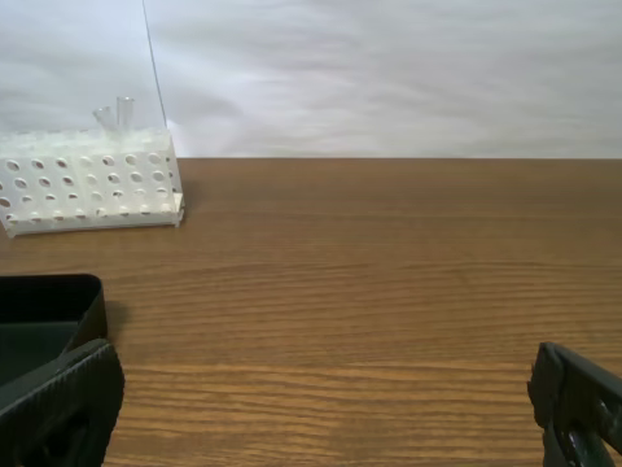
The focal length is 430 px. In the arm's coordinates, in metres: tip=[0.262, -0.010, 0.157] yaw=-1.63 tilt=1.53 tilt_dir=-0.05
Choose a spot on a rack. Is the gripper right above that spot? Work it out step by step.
Rack: at (82, 184)
Going straight down, the gripper lands: below the image
Error right in the image ≈ -0.258 m
Error up in the image ≈ 0.329 m
Image right, in the arm's axes = (cos(yaw), sin(yaw)) = (cos(-1.63), sin(-1.63)) = (-0.059, -0.998)
Image up, in the arm's axes = (-sin(yaw), cos(yaw)) = (0.998, -0.059)
Move = error right × image right + error up × image up = -0.258 × (-0.059, -0.998) + 0.329 × (0.998, -0.059) = (0.344, 0.238) m
New position = tip + move = (0.262, -0.010) + (0.344, 0.238) = (0.606, 0.228) m
Length of the move = √(0.344² + 0.238²) = 0.418 m
Lined up (within 0.02 m)? 0.418 ≥ 0.02, so no
